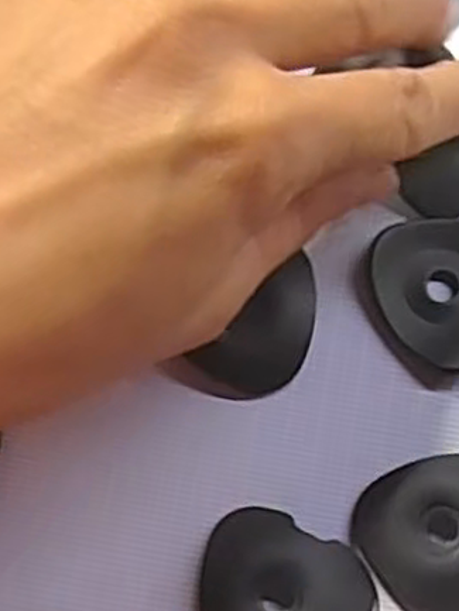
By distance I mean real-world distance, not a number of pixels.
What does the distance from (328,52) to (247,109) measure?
0.035 metres

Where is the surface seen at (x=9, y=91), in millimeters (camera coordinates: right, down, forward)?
(-34, -33, 152)

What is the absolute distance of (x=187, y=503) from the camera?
8.02 inches

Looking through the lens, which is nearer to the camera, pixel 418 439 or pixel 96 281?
pixel 96 281

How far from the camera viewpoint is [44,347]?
0.152 m

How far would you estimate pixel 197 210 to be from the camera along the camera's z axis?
15.4 centimetres

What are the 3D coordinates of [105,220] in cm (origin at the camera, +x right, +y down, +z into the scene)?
(-1.9, -1.3, 14.9)

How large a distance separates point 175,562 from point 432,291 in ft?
0.272

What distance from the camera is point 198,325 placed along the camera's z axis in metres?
0.177

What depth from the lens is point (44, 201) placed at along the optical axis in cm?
14.8

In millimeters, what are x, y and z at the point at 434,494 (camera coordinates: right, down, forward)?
(43, 40, 198)

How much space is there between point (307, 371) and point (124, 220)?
7.4cm

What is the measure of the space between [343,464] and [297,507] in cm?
1.4

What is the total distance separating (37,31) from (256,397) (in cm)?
9.0

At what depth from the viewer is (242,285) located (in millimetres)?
186

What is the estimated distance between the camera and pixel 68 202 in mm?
148

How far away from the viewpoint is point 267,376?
209 millimetres

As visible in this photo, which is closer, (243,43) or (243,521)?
(243,43)

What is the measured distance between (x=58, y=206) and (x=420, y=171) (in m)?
0.101

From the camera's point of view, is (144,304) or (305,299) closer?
(144,304)

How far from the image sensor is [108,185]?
0.489 ft
